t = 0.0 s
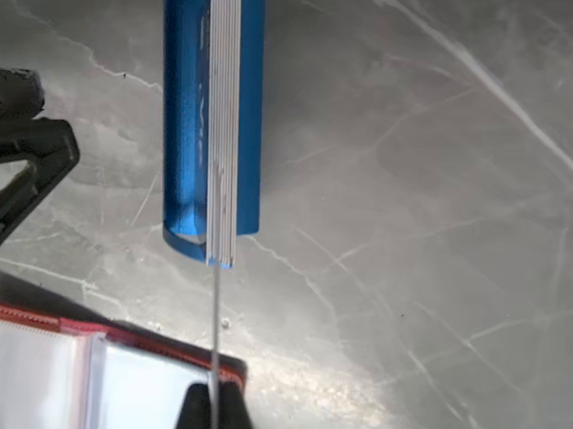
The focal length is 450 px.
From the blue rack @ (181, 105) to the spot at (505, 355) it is 6.6 inches.
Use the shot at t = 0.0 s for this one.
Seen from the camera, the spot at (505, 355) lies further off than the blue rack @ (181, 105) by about 1.8 inches.
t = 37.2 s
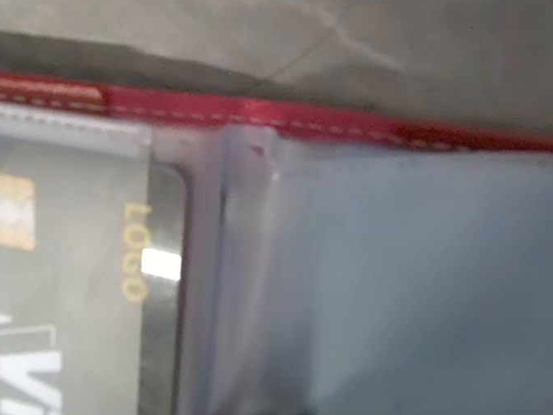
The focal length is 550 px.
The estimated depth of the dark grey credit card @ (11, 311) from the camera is 3.7 inches.
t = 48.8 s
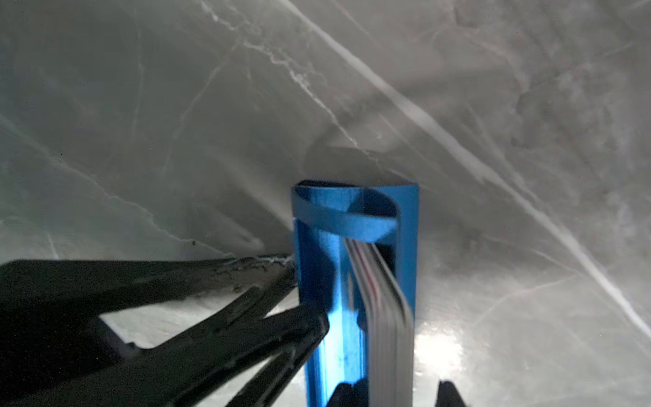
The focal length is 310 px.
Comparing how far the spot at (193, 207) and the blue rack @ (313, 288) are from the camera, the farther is the spot at (193, 207).
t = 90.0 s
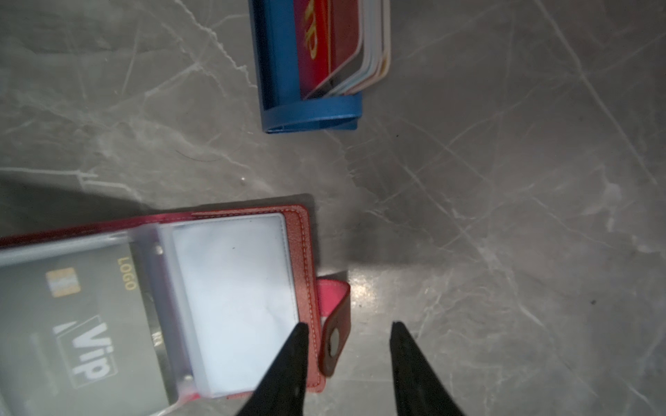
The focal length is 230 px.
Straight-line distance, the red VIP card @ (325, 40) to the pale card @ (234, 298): 4.8 inches.
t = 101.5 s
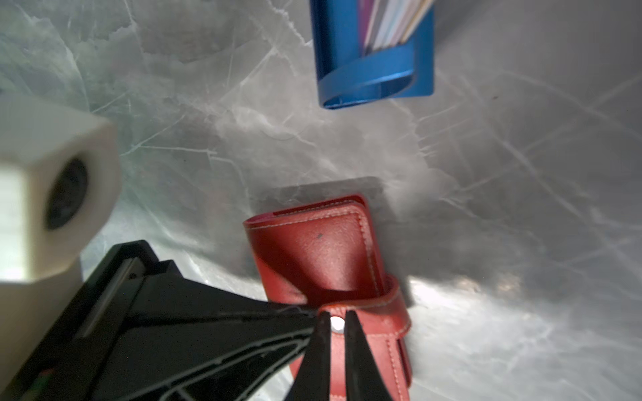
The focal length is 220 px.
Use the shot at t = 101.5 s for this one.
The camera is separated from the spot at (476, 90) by 3.3 inches.
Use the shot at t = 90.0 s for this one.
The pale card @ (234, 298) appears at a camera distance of 5.0 inches.
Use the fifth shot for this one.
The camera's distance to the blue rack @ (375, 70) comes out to 2.1 inches.
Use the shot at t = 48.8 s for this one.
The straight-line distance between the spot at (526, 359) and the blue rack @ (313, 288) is 3.5 inches.
